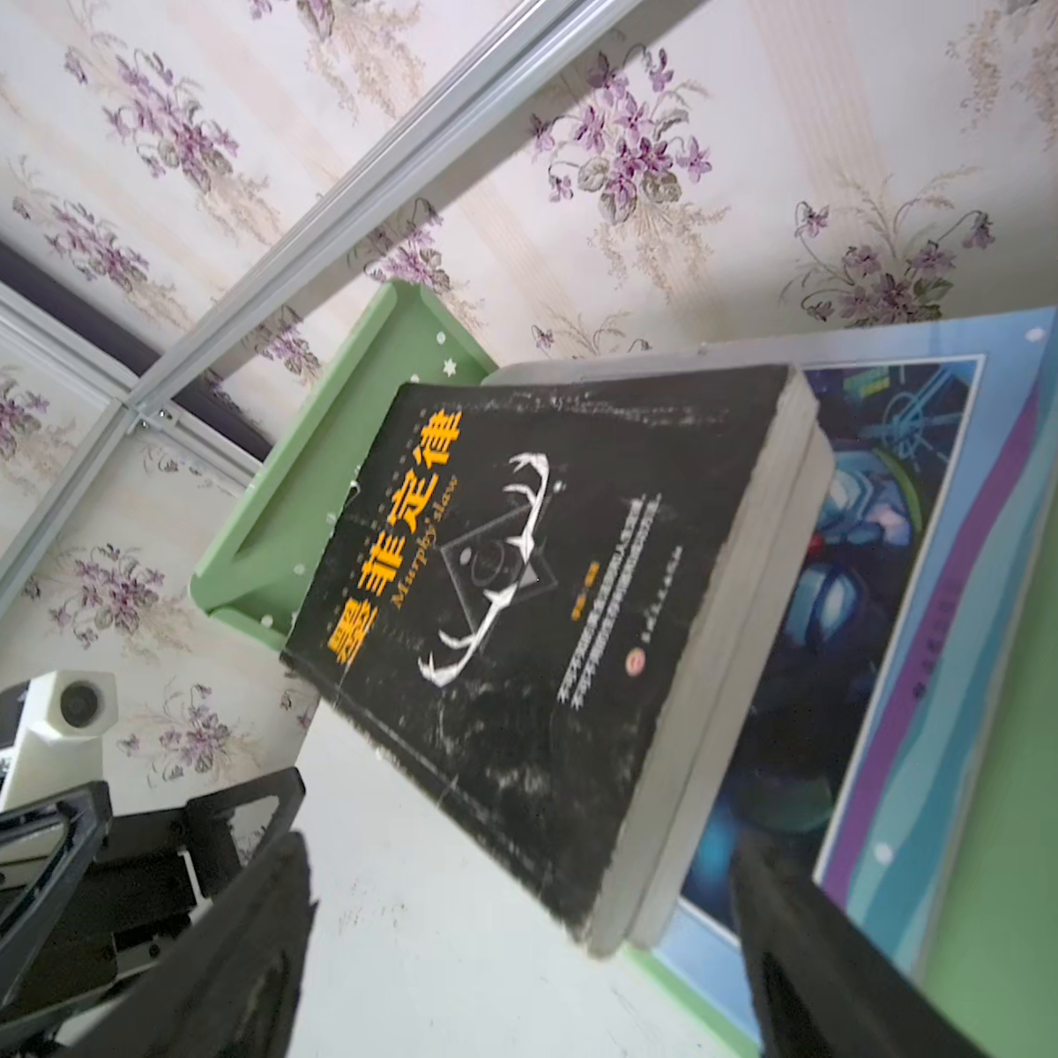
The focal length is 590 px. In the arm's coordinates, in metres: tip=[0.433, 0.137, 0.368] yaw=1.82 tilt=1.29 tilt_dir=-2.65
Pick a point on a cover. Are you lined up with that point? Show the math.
Cover: at (530, 534)
Where the gripper would land if lowered vertically: (720, 938)
Gap right in the picture ≈ -0.026 m
Gap up in the picture ≈ 0.110 m
Picture right, in the arm's axes = (cos(yaw), sin(yaw)) = (cos(1.82), sin(1.82)) = (-0.247, 0.969)
Picture up, in the arm's axes = (-sin(yaw), cos(yaw)) = (-0.969, -0.247)
Move = gap right × picture right + gap up × picture up = -0.026 × (-0.247, 0.969) + 0.110 × (-0.969, -0.247) = (-0.100, -0.052) m
Goal = tip + move = (0.433, 0.137) + (-0.100, -0.052) = (0.333, 0.085) m
Distance to move = √((-0.100)² + (-0.052)²) = 0.113 m
Lined up (within 0.02 m)? 0.113 ≥ 0.02, so no
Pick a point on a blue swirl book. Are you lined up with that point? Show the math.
Blue swirl book: at (947, 402)
Where the gripper would land if lowered vertically: (720, 938)
Gap right in the picture ≈ 0.098 m
Gap up in the picture ≈ 0.108 m
Picture right, in the arm's axes = (cos(yaw), sin(yaw)) = (cos(1.82), sin(1.82)) = (-0.247, 0.969)
Picture up, in the arm's axes = (-sin(yaw), cos(yaw)) = (-0.969, -0.247)
Move = gap right × picture right + gap up × picture up = 0.098 × (-0.247, 0.969) + 0.108 × (-0.969, -0.247) = (-0.129, 0.068) m
Goal = tip + move = (0.433, 0.137) + (-0.129, 0.068) = (0.304, 0.205) m
Distance to move = √((-0.129)² + 0.068²) = 0.146 m
Lined up (within 0.02 m)? 0.146 ≥ 0.02, so no
